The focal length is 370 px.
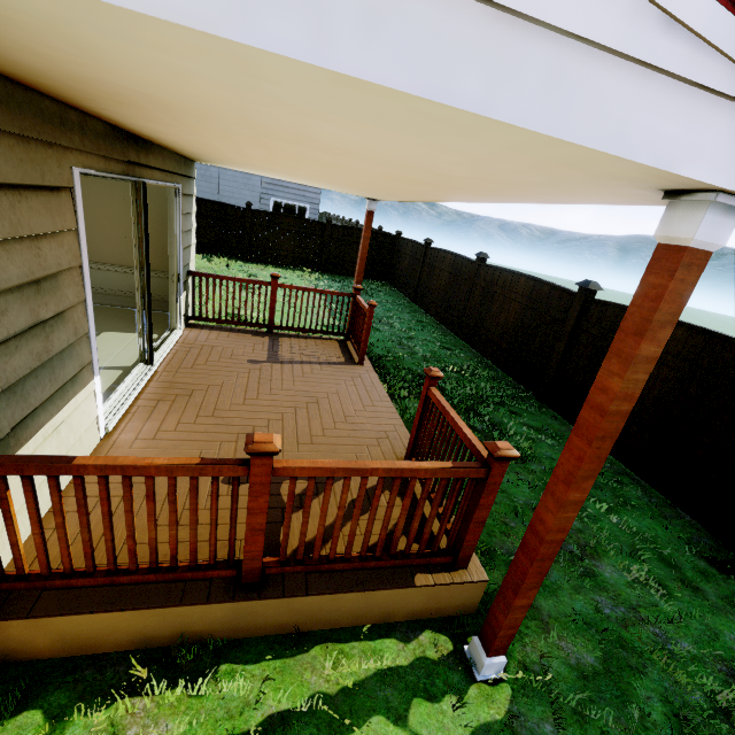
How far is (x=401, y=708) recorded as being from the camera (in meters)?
2.12

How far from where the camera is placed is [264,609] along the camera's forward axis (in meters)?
2.24

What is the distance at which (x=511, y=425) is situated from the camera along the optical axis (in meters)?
5.68

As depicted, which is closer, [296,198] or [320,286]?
[320,286]

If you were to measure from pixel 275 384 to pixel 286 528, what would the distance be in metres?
2.77

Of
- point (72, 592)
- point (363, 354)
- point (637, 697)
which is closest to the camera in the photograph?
point (72, 592)

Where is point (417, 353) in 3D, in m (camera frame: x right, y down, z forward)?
(1.09, -0.31, 8.05)

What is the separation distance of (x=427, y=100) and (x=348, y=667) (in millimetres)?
2869

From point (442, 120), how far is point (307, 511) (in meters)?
1.99

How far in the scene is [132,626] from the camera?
6.79 ft

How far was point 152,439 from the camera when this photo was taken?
10.9 ft

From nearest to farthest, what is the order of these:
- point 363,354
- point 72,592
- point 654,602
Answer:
point 72,592
point 654,602
point 363,354

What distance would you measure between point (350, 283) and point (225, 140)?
12.4 metres

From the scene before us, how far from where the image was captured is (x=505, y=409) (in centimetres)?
623

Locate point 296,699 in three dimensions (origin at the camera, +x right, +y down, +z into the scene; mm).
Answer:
(-397, 1869, 2066)

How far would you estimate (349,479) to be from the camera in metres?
2.12

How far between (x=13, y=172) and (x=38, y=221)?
290 mm

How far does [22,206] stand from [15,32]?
4.08 feet

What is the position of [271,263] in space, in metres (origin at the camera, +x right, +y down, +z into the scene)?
(-4.00, -4.34, 15.34)

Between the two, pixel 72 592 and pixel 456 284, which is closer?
pixel 72 592

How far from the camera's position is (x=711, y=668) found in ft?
8.79

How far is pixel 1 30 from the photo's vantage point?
1081mm

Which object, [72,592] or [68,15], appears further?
[72,592]
